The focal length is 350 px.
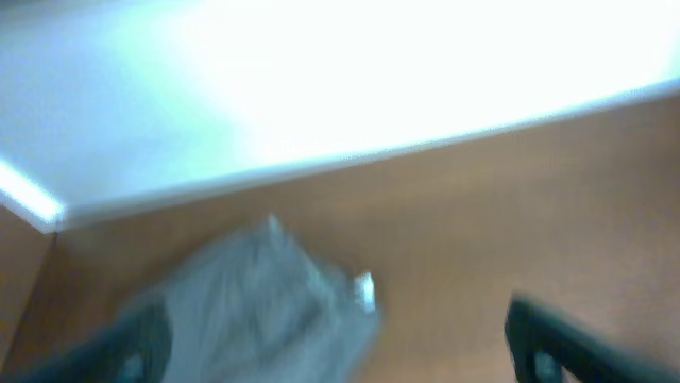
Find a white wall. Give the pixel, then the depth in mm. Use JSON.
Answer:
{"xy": [318, 73], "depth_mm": 571}

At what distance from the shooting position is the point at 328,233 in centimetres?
62.6

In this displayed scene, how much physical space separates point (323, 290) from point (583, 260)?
41.5 centimetres

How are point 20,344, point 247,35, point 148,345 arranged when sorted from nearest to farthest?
point 148,345, point 247,35, point 20,344

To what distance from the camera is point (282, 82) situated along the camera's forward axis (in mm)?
568

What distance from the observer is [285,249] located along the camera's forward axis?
505mm

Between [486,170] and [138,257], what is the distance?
0.682 m

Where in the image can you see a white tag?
(364, 289)

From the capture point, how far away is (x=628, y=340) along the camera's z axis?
18.29 inches

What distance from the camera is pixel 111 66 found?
496 millimetres

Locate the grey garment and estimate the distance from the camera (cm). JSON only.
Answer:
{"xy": [255, 309], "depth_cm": 45.1}

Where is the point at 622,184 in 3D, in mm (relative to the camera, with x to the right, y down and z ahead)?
(510, -14, 620)

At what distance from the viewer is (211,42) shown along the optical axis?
1.635ft

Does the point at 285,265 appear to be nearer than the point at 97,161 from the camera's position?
Yes

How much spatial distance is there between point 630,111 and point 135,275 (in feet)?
3.432

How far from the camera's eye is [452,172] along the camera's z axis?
2.231ft

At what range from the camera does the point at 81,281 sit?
0.620 meters

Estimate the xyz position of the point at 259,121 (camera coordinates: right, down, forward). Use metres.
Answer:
(-0.145, -0.125, 0.616)

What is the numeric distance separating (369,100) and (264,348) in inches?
17.26

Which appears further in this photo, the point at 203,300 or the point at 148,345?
the point at 203,300
